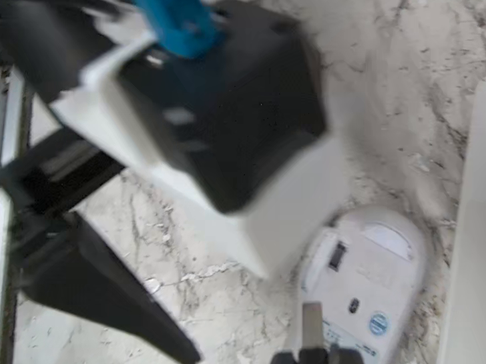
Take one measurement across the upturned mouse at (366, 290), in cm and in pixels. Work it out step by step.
Physical span ≈ 6.7 cm
Edges: (301, 264), (412, 310)
Apparent span = √((412 - 301)² + (310 - 264)²) = 120 px
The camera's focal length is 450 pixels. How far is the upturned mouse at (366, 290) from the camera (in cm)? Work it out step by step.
Depth = focal length · physical span / apparent span = 450 · 6.7 / 120 = 25.1 cm
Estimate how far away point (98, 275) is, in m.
0.162
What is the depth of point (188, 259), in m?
0.291
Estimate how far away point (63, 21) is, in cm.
13.5
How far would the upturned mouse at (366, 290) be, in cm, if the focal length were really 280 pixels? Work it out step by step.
Depth = focal length · physical span / apparent span = 280 · 6.7 / 120 = 15.6 cm
